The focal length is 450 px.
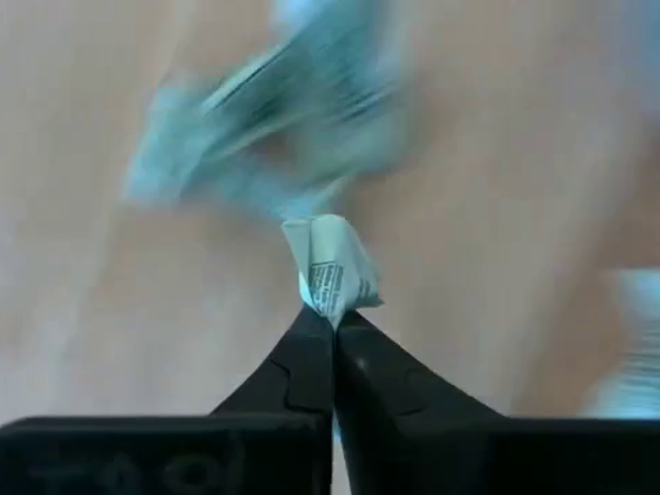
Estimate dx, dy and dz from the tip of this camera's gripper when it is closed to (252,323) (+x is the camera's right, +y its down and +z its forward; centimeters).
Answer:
(-2.5, 0.3, 2.4)

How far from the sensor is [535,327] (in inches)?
5.75

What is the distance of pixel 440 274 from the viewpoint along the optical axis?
0.139m

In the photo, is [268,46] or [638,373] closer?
[268,46]

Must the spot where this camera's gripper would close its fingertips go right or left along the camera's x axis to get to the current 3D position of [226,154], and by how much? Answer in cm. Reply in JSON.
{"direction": "left", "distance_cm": 3.0}

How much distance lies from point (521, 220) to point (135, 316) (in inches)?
4.72

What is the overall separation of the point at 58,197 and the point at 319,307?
82 millimetres

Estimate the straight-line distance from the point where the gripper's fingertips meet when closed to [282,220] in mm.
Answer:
37

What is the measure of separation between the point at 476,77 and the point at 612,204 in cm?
5.8

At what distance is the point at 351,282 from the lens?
101 mm

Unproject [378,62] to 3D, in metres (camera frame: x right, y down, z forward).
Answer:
(0.013, -0.050, 0.123)

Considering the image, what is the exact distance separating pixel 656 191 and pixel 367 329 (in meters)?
0.108

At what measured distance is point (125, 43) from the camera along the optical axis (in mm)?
115

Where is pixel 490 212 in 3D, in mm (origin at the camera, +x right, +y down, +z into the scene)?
(47, -10, 137)

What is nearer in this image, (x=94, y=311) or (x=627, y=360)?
(x=94, y=311)

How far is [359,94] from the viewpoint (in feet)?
0.404

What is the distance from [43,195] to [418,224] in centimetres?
10.9

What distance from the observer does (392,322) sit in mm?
140

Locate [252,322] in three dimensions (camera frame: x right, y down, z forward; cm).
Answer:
(-2.4, 2.3, 13.4)

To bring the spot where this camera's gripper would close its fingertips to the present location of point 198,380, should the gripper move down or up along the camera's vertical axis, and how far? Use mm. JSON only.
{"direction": "down", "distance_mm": 21}

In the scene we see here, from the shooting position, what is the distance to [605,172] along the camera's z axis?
0.457 feet

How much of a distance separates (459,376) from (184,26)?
132 millimetres

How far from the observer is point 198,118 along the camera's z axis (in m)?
0.116

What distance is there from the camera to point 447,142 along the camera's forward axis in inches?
5.18

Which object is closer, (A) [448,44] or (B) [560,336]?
(A) [448,44]
